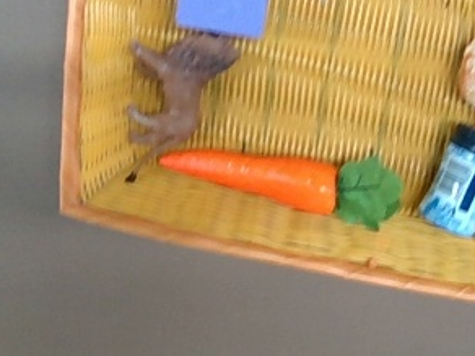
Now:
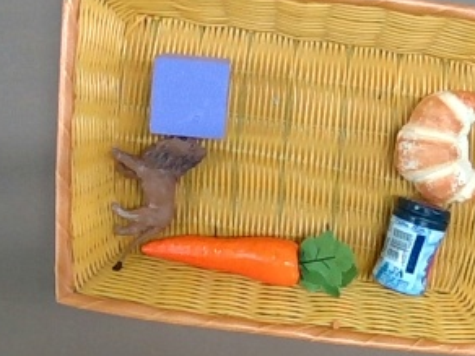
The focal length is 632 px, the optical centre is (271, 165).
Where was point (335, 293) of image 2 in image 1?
[375, 226]
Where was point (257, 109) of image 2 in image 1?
[302, 8]
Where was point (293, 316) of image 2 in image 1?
[325, 249]
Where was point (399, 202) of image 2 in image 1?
[458, 129]
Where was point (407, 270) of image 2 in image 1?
[461, 208]
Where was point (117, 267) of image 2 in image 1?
[131, 178]
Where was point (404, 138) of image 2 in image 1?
[473, 54]
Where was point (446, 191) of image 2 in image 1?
out of view
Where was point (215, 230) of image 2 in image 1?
[243, 145]
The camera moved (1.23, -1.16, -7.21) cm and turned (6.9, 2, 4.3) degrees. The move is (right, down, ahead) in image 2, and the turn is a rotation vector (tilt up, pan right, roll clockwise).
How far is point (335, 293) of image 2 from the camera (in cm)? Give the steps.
In image 1: (375, 226)
Lens distortion: small
Corrected for the turn = (375, 226) rotated by (-6.9, -2, -4.3) degrees = (361, 296)
Parallax in x = 361 − 335 = 26 px
Pixels from centre = 361 − 271 = 90 px
Depth = (focal length × move right − pixels from centre × move ahead) / parallax = (632 × 1.23 − 90 × (-7.21)) / 26 = (777.36 − (-648.9)) / 26 = 1426.26 / 26 = 54.9 cm
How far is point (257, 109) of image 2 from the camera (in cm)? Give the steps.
In image 1: (302, 8)
Lens distortion: small
Corrected for the turn = (302, 8) rotated by (-6.9, -2, -4.3) degrees = (271, 86)
Parallax in y = 86 − 109 = -23 px
Pixels from centre = 86 − 165 = -79 px
Depth = (focal length × move down − pixels from centre × move ahead) / parallax = (632 × (-1.16) − (-79) × (-7.21)) / (-23) = (-733.12 − 569.59) / (-23) = -1302.71 / (-23) = 56.6 cm
